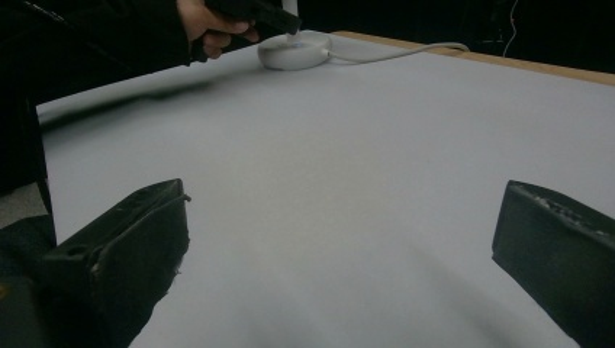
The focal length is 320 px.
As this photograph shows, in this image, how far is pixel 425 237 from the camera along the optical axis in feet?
0.633

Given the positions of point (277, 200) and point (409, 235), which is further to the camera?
point (277, 200)

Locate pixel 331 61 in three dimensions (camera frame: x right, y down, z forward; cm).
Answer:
(3.8, -17.2, 48.4)

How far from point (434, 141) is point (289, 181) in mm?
134

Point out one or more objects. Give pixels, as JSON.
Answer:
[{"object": "cord", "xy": [396, 54]}]

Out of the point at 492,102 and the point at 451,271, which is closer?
the point at 451,271

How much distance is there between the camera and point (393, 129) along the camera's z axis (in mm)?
301

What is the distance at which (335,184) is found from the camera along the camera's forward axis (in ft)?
0.795

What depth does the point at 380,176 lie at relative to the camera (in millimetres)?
246

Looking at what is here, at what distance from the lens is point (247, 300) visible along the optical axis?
16.9cm

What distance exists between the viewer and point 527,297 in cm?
15.5

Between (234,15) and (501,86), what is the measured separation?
32.3 centimetres

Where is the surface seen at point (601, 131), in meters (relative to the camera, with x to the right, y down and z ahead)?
(0.248, -0.036, 0.264)

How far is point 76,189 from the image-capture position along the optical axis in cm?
27.2

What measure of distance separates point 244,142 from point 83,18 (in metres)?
0.238

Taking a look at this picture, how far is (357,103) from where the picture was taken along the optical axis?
14.03 inches

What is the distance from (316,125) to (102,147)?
228mm

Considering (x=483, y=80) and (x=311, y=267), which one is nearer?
(x=311, y=267)
